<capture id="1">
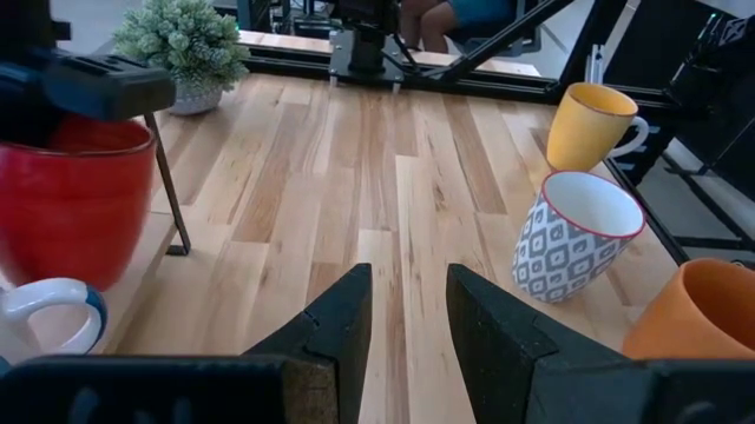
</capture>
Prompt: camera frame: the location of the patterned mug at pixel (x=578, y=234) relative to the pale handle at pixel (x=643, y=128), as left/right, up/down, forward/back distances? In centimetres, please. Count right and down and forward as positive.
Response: (-19.4, +13.0, -20.5)

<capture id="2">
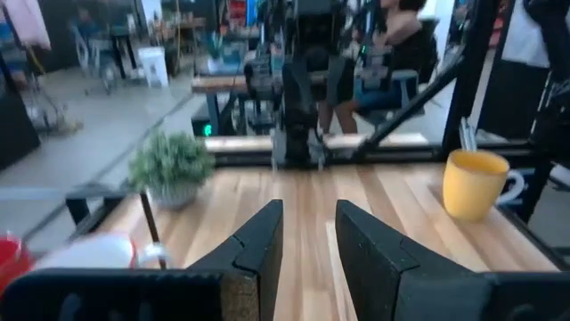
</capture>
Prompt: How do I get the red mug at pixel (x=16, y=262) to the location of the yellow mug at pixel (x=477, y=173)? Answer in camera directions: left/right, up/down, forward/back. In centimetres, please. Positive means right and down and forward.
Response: (+53.8, -7.3, +18.8)

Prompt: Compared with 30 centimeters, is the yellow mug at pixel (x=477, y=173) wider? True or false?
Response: False

